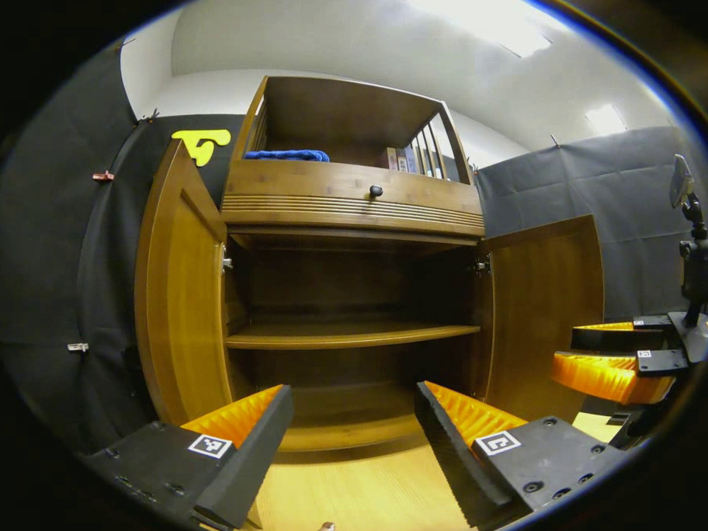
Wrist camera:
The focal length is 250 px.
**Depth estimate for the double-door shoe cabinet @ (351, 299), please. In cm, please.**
82.1 cm

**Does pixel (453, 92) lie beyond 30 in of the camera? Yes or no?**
yes

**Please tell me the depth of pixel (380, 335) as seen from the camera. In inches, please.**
18.9 in

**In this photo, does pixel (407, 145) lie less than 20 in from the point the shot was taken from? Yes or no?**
no

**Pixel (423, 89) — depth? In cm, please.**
165.7 cm

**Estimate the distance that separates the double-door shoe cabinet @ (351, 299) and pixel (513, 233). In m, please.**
0.552 m

